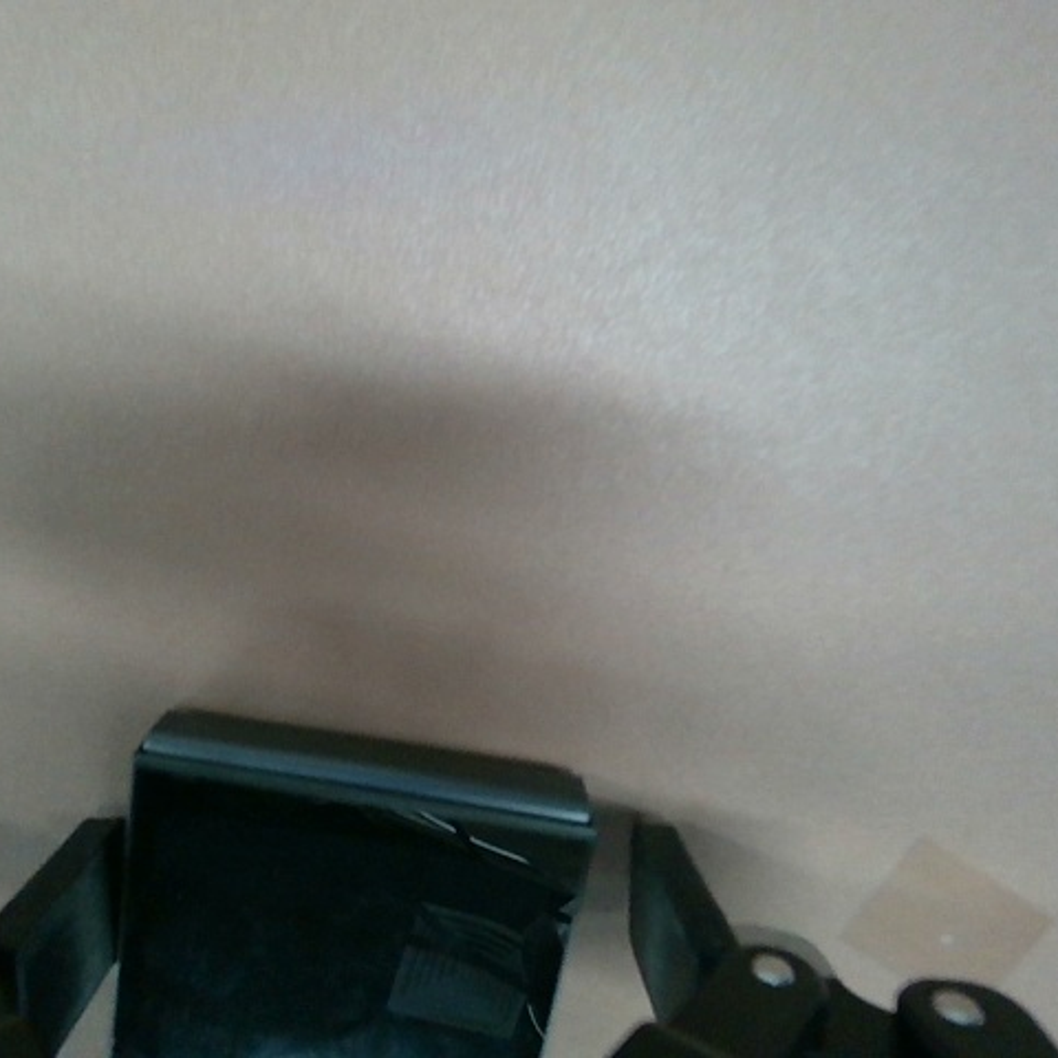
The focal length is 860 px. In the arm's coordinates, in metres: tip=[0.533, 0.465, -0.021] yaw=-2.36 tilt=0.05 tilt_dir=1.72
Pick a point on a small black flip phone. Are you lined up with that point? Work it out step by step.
Small black flip phone: at (360, 884)
Going straight down, the gripper lands at: (388, 842)
Error right in the picture ≈ -0.001 m
Error up in the picture ≈ 0.010 m (as if seen from straight overhead; perspective puts the point's pixel below the landing spot)
Picture right, in the arm's axes = (cos(yaw), sin(yaw)) = (cos(-2.36), sin(-2.36)) = (-0.710, -0.704)
Picture up, in the arm's axes = (-sin(yaw), cos(yaw)) = (0.704, -0.710)
Move = error right × picture right + error up × picture up = -0.001 × (-0.710, -0.704) + 0.010 × (0.704, -0.710) = (0.008, -0.006) m
Goal = tip + move = (0.533, 0.465) + (0.008, -0.006) = (0.541, 0.459) m
Length of the move = √(0.008² + (-0.006)²) = 0.010 m
Lined up (within 0.02 m)? 0.010 < 0.02, so yes
